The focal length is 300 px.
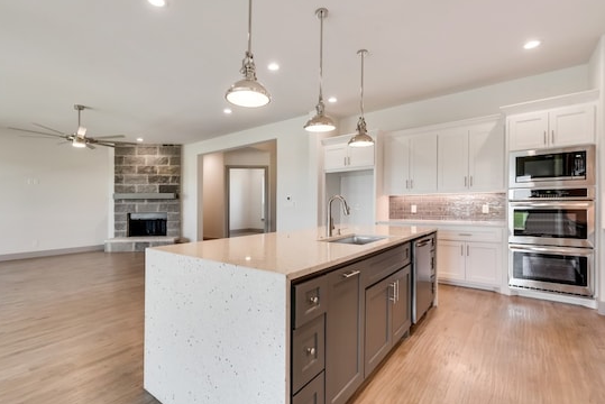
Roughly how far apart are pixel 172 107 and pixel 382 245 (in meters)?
4.44

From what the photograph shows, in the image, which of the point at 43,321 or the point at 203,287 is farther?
the point at 43,321

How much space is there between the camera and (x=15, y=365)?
7.11ft

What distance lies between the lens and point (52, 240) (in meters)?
6.82

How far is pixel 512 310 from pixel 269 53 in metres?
3.81

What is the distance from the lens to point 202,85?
4.14m

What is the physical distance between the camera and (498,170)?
4072 millimetres

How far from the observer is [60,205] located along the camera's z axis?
696 cm

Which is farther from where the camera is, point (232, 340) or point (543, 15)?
point (543, 15)

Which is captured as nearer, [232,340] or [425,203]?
[232,340]

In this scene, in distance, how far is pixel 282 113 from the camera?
5.49 metres

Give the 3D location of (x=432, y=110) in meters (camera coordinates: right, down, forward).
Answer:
(2.01, -1.42, 4.83)

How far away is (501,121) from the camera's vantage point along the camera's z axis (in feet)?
13.3

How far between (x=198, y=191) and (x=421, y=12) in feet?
21.7

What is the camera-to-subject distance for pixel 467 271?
4.16 m

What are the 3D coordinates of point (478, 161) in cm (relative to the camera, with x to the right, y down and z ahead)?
(237, -55, 420)

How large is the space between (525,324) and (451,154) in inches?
92.1

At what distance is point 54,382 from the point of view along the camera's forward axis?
1969mm

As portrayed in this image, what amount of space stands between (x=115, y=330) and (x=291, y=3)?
10.7 ft

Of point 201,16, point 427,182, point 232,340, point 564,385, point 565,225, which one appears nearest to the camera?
point 232,340

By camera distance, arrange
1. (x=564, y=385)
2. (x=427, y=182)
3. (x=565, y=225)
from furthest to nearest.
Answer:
1. (x=427, y=182)
2. (x=565, y=225)
3. (x=564, y=385)

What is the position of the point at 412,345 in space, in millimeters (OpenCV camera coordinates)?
(905, 1186, 2525)

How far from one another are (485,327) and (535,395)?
41.9 inches
